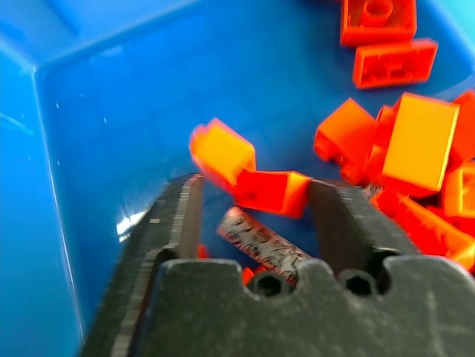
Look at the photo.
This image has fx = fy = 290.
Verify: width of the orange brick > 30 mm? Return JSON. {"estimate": false}
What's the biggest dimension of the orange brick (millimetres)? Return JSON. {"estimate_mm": 28}
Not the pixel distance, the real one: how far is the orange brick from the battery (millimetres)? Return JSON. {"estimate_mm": 21}
